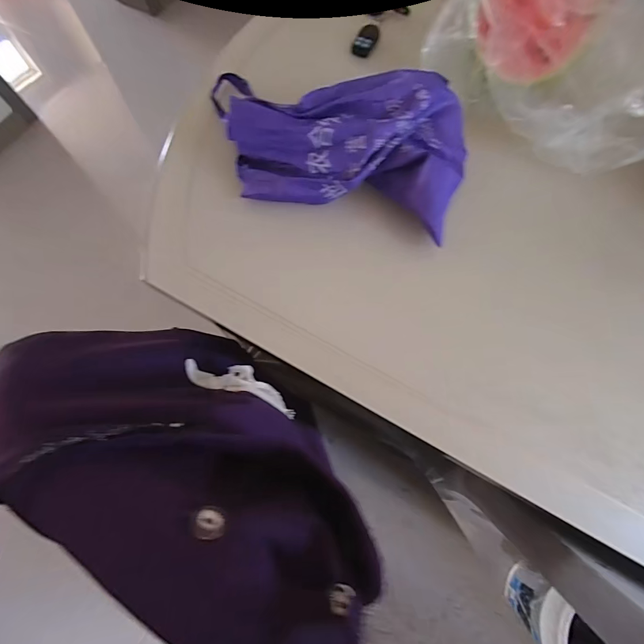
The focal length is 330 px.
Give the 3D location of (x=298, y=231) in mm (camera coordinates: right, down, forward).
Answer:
(-30, -118, 434)

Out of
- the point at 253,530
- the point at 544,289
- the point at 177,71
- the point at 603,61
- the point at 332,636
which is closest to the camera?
the point at 332,636

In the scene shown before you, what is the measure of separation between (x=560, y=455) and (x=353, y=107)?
455mm

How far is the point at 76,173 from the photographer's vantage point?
5.935 feet

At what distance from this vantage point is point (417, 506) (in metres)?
0.343

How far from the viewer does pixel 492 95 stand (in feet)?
1.410

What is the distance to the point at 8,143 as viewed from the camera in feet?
4.807

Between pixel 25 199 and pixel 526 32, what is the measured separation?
6.842 ft

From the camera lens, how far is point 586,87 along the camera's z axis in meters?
0.387

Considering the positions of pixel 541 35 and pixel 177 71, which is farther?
pixel 177 71

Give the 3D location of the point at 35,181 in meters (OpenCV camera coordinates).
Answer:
(-1.402, -0.689, 1.626)

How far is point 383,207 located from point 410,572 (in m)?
0.372

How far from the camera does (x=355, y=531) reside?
0.546 ft

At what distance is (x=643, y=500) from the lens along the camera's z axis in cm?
31.5

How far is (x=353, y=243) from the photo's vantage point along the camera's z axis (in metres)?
0.435

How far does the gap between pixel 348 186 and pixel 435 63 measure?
0.246 metres

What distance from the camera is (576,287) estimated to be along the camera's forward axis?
18.13 inches

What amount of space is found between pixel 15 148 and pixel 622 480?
2.238 metres

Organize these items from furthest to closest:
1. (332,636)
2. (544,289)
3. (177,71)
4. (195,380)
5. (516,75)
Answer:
(177,71), (544,289), (516,75), (195,380), (332,636)

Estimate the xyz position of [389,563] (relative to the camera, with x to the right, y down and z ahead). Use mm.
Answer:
(41, 149, 205)

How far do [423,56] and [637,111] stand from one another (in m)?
0.263

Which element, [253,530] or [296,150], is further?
[296,150]

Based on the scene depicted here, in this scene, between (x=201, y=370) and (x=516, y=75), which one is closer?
(x=201, y=370)
